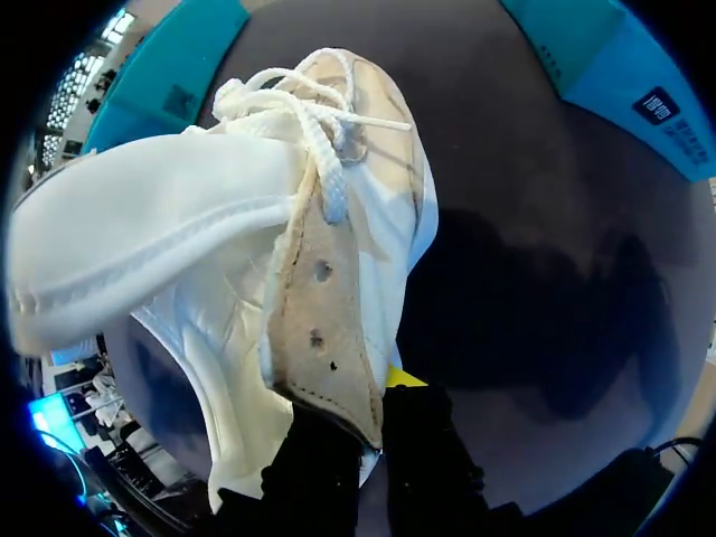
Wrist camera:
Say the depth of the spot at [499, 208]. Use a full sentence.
The image puts the spot at [499, 208] at a depth of 14.2 centimeters.
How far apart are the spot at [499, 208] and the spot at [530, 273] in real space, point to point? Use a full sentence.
The actual distance between the spot at [499, 208] and the spot at [530, 273] is close to 5.1 centimeters.
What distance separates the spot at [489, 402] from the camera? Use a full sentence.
The camera's distance to the spot at [489, 402] comes out to 15.0 centimeters.
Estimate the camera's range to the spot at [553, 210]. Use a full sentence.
In this image, the depth of the spot at [553, 210] is roughly 13.3 centimeters.
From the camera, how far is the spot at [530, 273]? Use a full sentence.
From the viewpoint of this photo, the spot at [530, 273] is 14.1 centimeters away.
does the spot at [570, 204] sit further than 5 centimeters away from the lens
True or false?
True
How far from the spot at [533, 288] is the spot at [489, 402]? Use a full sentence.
The actual distance between the spot at [489, 402] and the spot at [533, 288] is close to 9.5 centimeters.
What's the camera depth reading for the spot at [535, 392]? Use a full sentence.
The spot at [535, 392] sits 14.3 centimeters from the camera.
